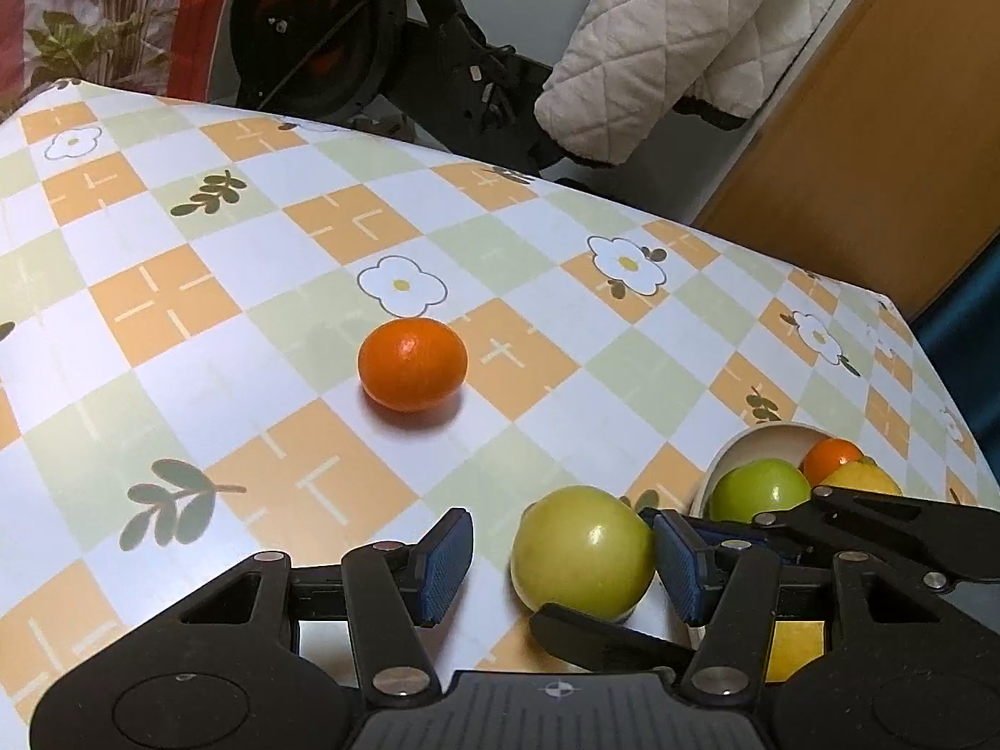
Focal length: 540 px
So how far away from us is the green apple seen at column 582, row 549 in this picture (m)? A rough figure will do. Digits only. 0.14
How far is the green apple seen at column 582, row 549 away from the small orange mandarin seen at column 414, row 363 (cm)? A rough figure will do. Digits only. 9
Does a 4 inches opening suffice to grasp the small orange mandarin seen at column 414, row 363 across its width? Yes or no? Yes
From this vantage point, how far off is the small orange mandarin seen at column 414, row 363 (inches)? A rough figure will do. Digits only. 7
